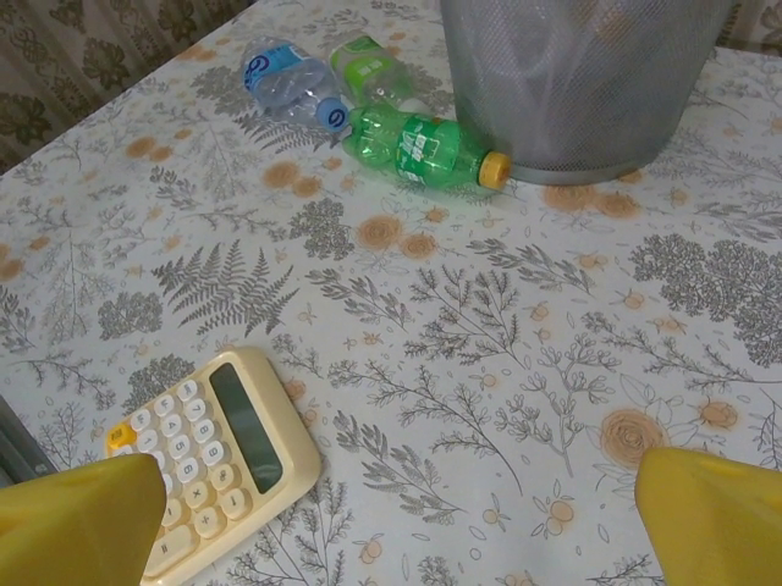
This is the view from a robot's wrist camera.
Which side of the frame, right or left, would you cut away to lose the green bottle at 424,149 while keeping the calculator?
Answer:
right
If this photo were mirrored top-to-bottom, would the green bottle at 424,149 appear on the left or right of the calculator?
Answer:
right
If the photo is trimmed a little at a time from the top, which of the calculator or the green bottle at 424,149 gets cut off first?
Answer:
the green bottle
Using top-left origin pixel coordinates, which of the green bottle at 424,149 or the calculator has the maximum vertical coordinate?
Answer:
the calculator
